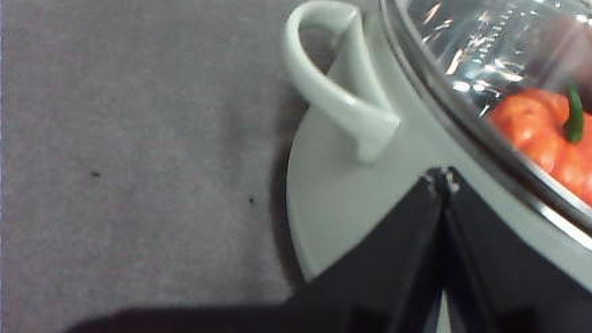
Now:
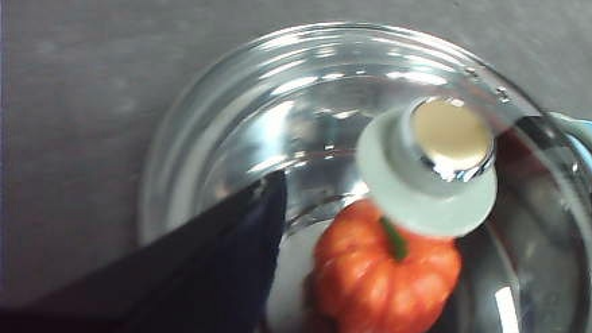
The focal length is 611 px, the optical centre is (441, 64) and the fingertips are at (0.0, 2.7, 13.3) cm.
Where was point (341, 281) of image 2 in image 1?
[516, 132]
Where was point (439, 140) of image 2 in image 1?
out of view
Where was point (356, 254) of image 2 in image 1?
[532, 117]
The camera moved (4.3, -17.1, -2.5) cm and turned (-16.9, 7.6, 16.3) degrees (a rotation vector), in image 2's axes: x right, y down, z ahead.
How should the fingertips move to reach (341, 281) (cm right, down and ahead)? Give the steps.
In image 1: (516, 132)
Lens distortion: small
Without the rotation = (516, 132) rotated by (16.9, -7.6, -16.3) degrees = (426, -60)
Disparity in y = -60 - 281 = -341 px
Pixels from centre = -60 - 64 = -124 px
Depth = (focal length * move down - pixels from centre * move ahead) / disparity = (611 * (-17.1) - (-124) * (-2.5)) / (-341) = (-10448.1 - 310) / (-341) = -10758.1 / (-341) = 31.5 cm
Right of the camera = (x - centre x) * depth / focal length = (341 - 441) * 31.5 / 611 = -5.2 cm
Down from the camera = (y - centre y) * depth / focal length = (281 - 64) * 31.5 / 611 = 11.2 cm
From the fingertips = (right, down, depth) - fingertips = (-5.2, 11.2, 31.5) - (0.0, 2.7, 13.3) = (-5.2, 8.5, 18.2) cm
Is that point where the fingertips would close? no
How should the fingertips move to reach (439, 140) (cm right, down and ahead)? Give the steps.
In image 1: out of view, so can't triangulate
Depth by eye ≈ 27.2 cm
Right of the camera = (x - centre x) * depth / focal length = (439 - 441) * 27.2 / 611 = -0.1 cm
Down from the camera = (y - centre y) * depth / focal length = (140 - 64) * 27.2 / 611 = 3.4 cm
From the fingertips = (right, down, depth) - fingertips = (-0.1, 3.4, 27.2) - (0.0, 2.7, 13.3) = (-0.1, 0.7, 13.9) cm
Is that point where the fingertips would close? no
